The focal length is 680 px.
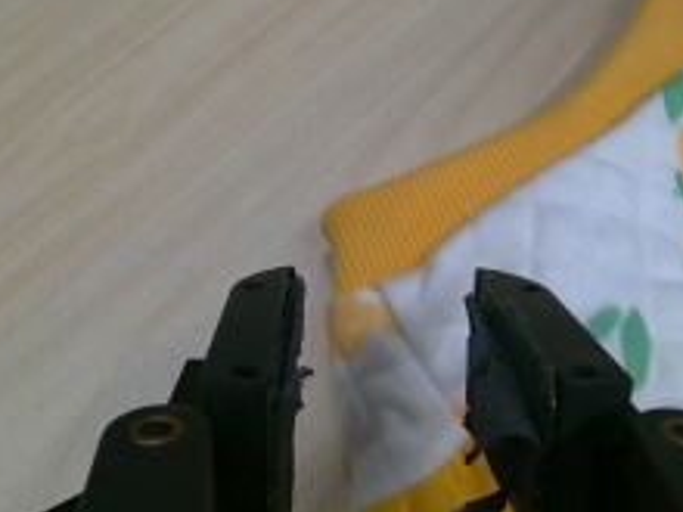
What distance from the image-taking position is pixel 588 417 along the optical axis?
0.236ft

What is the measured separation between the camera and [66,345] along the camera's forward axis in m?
0.146

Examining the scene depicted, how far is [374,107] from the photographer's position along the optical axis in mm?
169

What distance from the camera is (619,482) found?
7.0 cm

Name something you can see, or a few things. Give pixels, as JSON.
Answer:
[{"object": "yellow collar band", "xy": [538, 153]}]

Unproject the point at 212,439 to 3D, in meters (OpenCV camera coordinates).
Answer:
(-0.014, 0.021, 0.074)

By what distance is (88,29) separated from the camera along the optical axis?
7.13 inches

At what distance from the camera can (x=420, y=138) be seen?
16.5 centimetres

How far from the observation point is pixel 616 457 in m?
0.071

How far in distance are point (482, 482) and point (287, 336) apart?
0.044 metres

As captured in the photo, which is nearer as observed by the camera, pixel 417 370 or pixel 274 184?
pixel 417 370

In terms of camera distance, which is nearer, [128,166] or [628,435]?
[628,435]

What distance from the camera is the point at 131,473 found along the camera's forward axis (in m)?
0.063

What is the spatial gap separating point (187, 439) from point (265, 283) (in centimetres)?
3.5

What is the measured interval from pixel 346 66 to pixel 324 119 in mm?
17

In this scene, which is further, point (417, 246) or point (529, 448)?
point (417, 246)

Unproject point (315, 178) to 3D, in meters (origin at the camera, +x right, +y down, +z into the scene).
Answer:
(-0.006, -0.018, 0.161)

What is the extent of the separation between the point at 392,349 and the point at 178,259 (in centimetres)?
5.9
